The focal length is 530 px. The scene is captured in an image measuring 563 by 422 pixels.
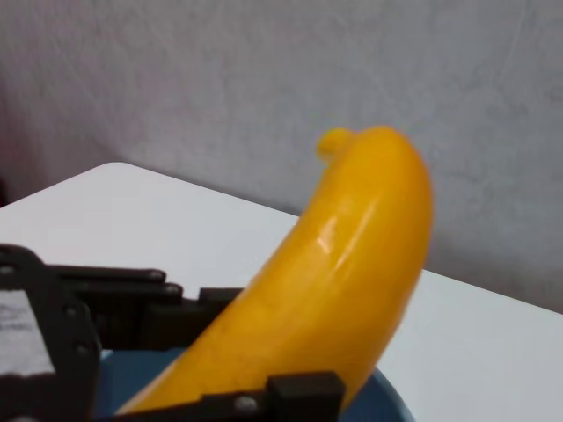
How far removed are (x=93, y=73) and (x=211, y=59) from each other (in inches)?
9.23

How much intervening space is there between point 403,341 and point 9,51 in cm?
78.6

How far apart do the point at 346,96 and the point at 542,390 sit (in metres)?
0.331

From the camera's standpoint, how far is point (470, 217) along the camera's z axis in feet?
1.795

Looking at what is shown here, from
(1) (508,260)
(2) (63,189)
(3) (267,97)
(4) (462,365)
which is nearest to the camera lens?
(4) (462,365)

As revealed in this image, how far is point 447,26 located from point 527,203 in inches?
7.11

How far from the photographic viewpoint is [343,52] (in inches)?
21.40

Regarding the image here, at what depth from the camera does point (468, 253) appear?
0.566 meters

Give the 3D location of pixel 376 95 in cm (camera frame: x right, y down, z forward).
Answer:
(9.0, -12.0, 54.5)

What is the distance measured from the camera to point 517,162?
1.626 ft

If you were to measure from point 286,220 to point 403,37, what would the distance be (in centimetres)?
26.0

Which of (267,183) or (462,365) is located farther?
(267,183)

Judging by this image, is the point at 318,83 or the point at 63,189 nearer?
the point at 318,83

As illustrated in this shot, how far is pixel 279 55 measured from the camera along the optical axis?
0.591 meters

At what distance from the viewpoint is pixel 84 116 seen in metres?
0.845

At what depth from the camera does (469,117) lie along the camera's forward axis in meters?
0.502

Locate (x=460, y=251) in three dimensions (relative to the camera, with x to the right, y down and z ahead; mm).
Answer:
(185, 42, 571)

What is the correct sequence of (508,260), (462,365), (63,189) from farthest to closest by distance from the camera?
(63,189) → (508,260) → (462,365)

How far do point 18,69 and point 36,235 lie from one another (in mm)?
392

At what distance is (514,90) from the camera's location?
0.469 metres

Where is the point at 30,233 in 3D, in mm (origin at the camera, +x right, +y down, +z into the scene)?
(-305, 25, 638)

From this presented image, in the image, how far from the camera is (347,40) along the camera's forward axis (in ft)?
1.757

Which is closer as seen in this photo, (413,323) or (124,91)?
(413,323)
